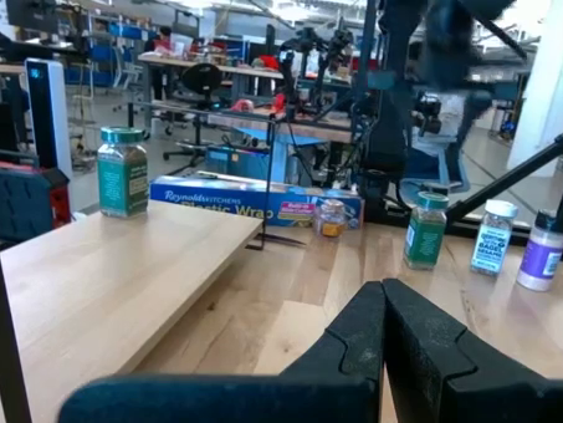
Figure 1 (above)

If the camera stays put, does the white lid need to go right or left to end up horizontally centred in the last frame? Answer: left
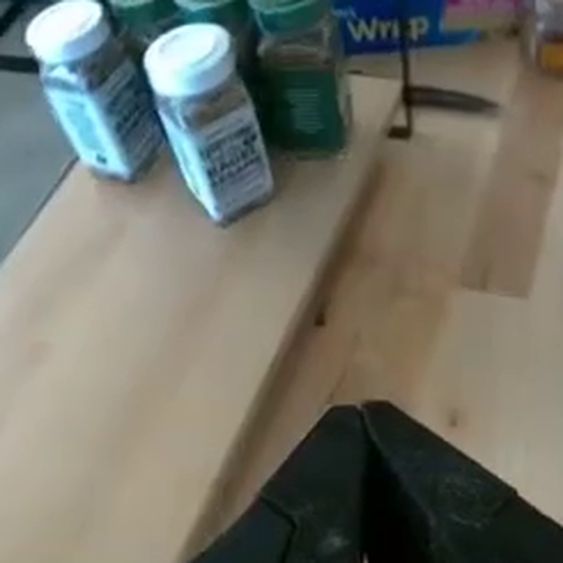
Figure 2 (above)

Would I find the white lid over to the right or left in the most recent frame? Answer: left
